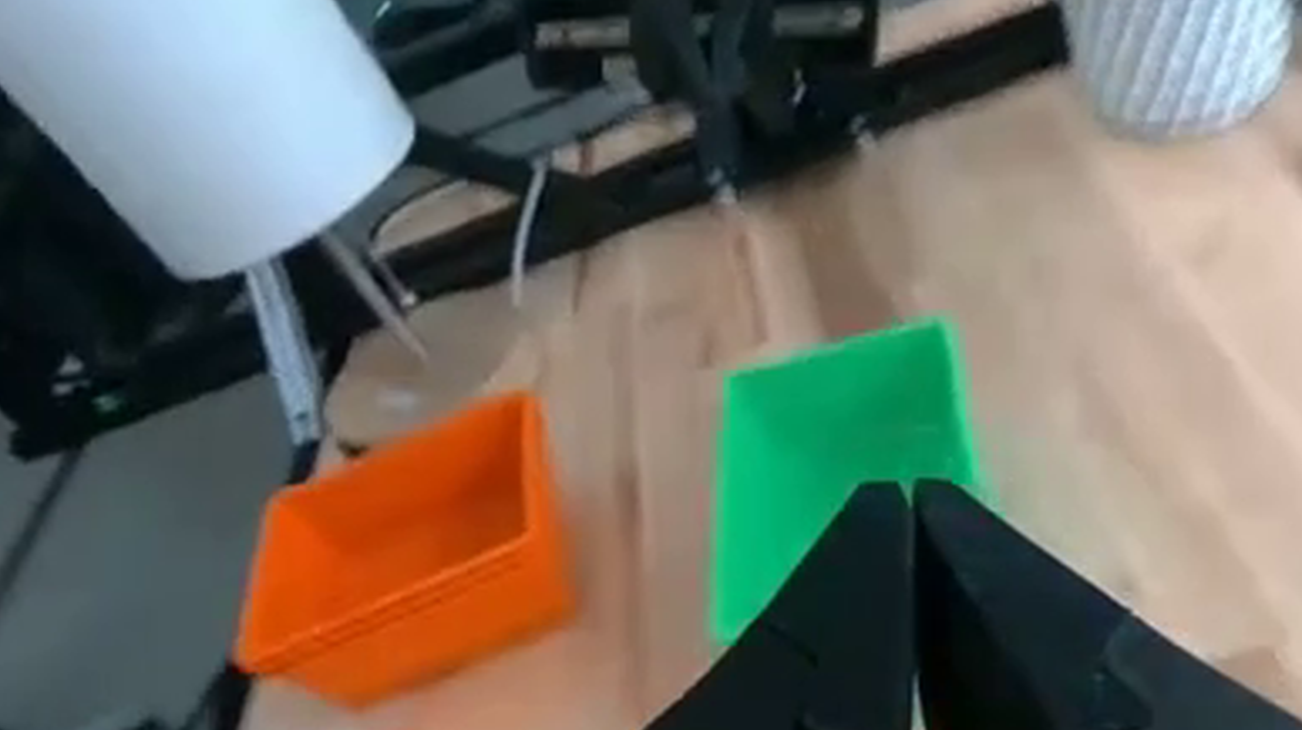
Q1. Can the hand, opened 0.1 m, get around the red-orange basket located at (412, 543)? Yes or no?
A1. No

Q2. How far off is the green basket located at (846, 415) from whoever took this picture (m)?
A2. 0.540

Q3. What's the range from the camera to the red-orange basket located at (412, 543) (m)?
A3. 0.596

